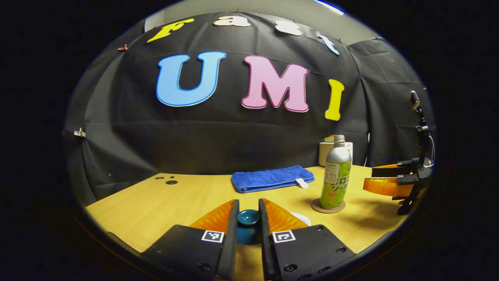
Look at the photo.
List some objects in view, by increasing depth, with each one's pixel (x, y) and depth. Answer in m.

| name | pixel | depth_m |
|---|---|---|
| green bottle | [338, 161] | 0.199 |
| round coaster | [315, 204] | 0.256 |
| blue letter U | [168, 92] | 0.431 |
| blue towel | [243, 182] | 0.449 |
| pink letter M | [262, 71] | 0.509 |
| yellow letter I | [332, 113] | 0.649 |
| white box | [324, 147] | 0.677 |

